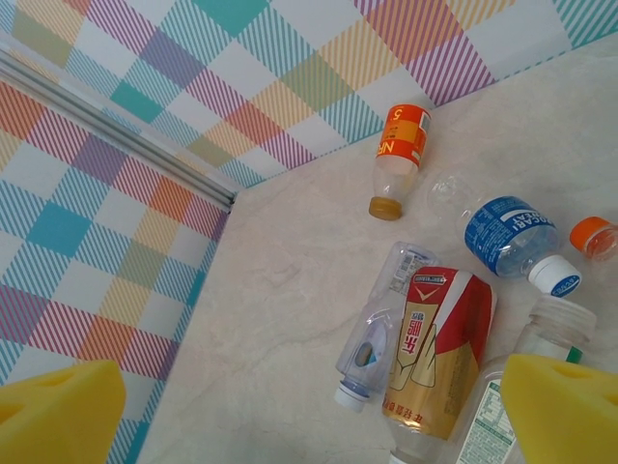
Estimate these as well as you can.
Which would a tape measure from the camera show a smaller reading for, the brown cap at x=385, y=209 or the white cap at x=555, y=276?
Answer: the white cap
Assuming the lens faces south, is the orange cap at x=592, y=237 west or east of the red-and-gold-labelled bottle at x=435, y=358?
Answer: west
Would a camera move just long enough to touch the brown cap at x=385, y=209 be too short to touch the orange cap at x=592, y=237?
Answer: no
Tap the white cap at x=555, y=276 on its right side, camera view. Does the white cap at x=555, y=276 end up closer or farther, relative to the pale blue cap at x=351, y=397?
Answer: closer
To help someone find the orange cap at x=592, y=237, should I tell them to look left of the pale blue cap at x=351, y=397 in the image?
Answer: no
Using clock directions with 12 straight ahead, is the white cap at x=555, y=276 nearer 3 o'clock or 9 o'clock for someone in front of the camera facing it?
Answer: 9 o'clock
